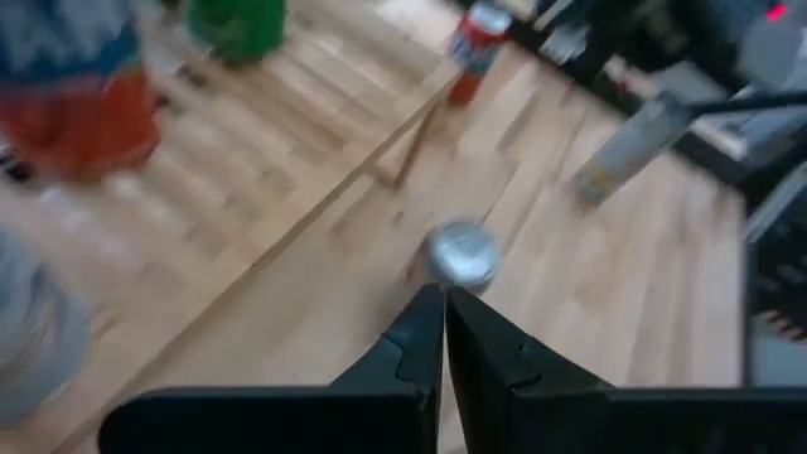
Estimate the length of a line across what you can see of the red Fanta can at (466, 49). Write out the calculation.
Physical size ≈ 6.1 cm
Edges: (451, 41), (492, 64)
Apparent size = √((492 − 451)² + (64 − 41)²) = 47 px
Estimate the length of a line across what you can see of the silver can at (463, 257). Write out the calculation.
Physical size ≈ 6.9 cm
Edges: (411, 257), (499, 257)
Apparent size = 499 − 411 = 88 px
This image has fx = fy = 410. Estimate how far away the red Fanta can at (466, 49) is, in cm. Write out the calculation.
Depth = focal length × physical size / apparent size = 410 × 6.1 / 47 = 53.2 cm
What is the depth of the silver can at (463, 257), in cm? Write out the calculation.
Depth = focal length × physical size / apparent size = 410 × 6.9 / 88 = 32.1 cm
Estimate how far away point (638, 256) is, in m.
0.55
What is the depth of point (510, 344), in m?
0.07
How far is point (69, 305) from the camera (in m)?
0.16
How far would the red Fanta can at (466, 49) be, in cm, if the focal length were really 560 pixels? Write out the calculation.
Depth = focal length × physical size / apparent size = 560 × 6.1 / 47 = 72.7 cm
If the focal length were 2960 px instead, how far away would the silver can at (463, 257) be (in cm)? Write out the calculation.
Depth = focal length × physical size / apparent size = 2960 × 6.9 / 88 = 232.1 cm
